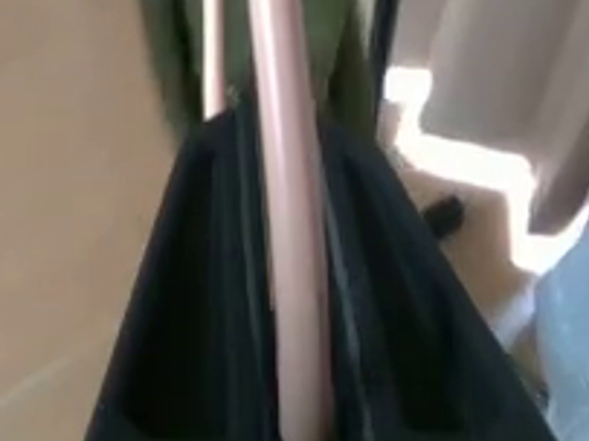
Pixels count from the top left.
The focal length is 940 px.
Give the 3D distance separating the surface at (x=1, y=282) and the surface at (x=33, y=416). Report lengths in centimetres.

around 19.8 centimetres

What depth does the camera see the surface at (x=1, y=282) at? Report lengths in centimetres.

around 124.5 centimetres

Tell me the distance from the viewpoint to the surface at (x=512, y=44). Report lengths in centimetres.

around 102.0 centimetres

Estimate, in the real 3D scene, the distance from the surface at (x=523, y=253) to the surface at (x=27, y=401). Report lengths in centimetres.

around 63.2 centimetres

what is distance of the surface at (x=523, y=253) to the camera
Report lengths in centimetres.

around 118.2 centimetres

